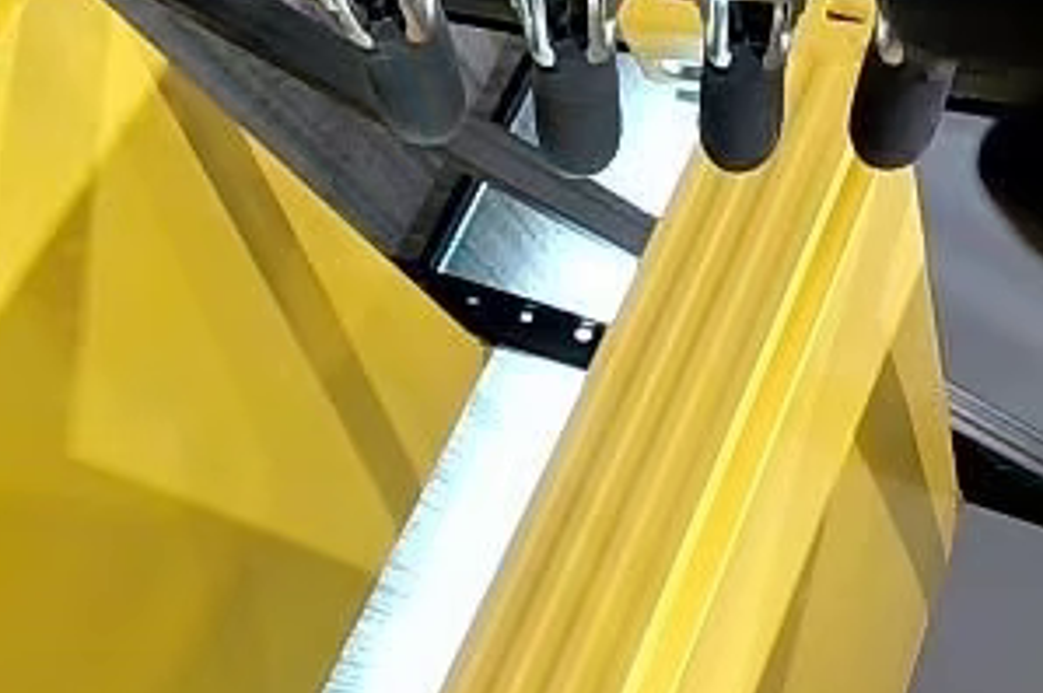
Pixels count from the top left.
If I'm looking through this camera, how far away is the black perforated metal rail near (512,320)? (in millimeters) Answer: 950 mm
